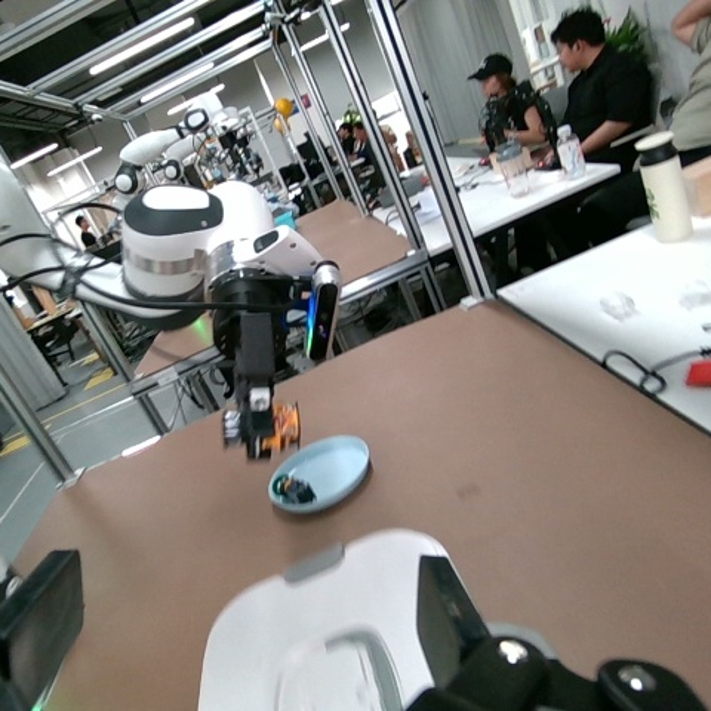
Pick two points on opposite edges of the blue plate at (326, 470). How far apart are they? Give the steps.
Real size ≈ 18.5 cm
Edges: (271, 499), (367, 451)
Apparent size = sqrt((367 - 271)^2 + (499 - 451)^2) = 107 px
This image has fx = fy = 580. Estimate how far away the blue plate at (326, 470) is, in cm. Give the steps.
Distance = focal length * real size / apparent size = 580 * 18.5 / 107 = 100.3 cm
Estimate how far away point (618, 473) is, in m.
0.71
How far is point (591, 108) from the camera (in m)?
3.05
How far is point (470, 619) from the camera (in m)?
0.12
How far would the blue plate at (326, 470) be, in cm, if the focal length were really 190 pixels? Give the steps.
Distance = focal length * real size / apparent size = 190 * 18.5 / 107 = 32.9 cm
